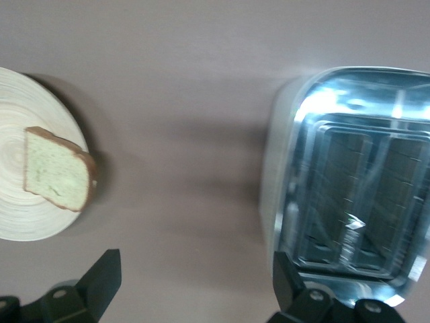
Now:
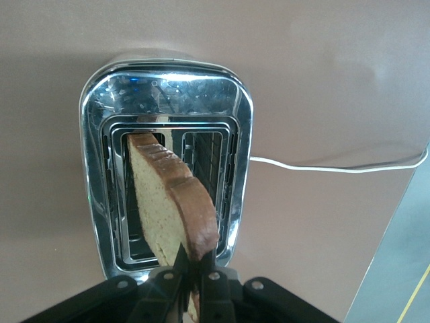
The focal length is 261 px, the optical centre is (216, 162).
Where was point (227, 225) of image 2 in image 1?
[412, 248]
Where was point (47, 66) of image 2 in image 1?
[234, 87]
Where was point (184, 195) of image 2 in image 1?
moved
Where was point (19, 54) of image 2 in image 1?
[217, 78]
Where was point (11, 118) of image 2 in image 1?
[197, 127]
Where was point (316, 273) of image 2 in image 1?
out of view
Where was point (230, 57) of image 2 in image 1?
hidden
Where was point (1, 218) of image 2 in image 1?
[167, 211]
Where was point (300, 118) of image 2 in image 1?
out of view
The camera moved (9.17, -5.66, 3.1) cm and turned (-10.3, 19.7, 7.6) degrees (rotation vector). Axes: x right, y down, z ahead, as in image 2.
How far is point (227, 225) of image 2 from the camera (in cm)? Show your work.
Match in image 1: (412, 248)
Lens distortion: small
With the camera's turn undone = (412, 248) rotated by (10.3, -19.7, -7.6) degrees = (298, 172)
Disparity in x = 298 − 227 = 71 px
Pixels from centre = 298 − 216 = 82 px
Depth = (focal length × move right − pixels from centre × move ahead) / disparity = (261 × 9.17 − 82 × 3.1) / 71 = (2393.37 − 254.2) / 71 = 2139.17 / 71 = 30.1 cm
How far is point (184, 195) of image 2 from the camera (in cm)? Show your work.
Match in image 1: it moved, so can't triangulate
Estimated depth ≈ 14.4 cm
